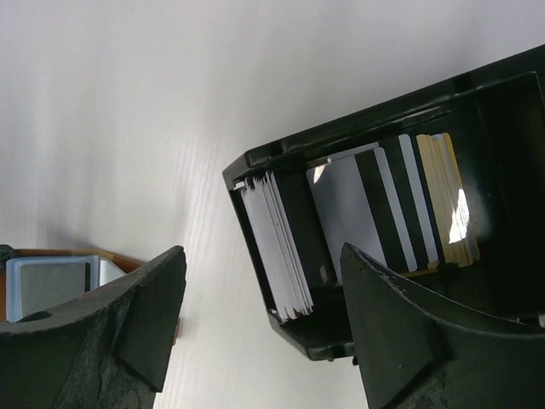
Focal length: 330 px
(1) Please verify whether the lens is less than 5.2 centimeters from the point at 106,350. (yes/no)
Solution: no
